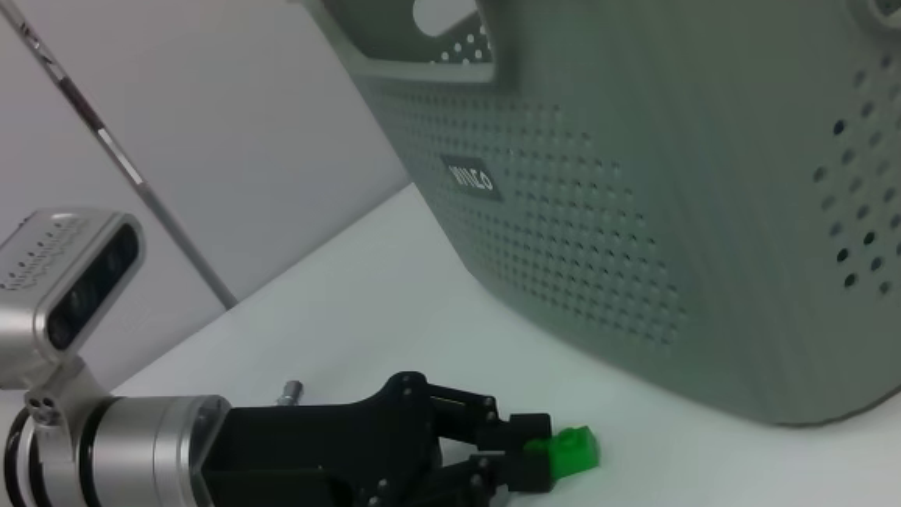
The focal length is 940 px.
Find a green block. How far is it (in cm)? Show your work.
Position in the image: (565, 451)
Edges: (558, 433), (575, 475)
Apparent size = √((575 − 558)² + (475 − 433)²) = 45 px
Actual size ≈ 1.9 cm
Distance from the camera = focal length × actual size / apparent size = 940 × 1.9 / 45 = 39.7 cm
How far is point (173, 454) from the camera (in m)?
0.368
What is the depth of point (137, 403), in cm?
38.5
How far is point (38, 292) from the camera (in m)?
0.341
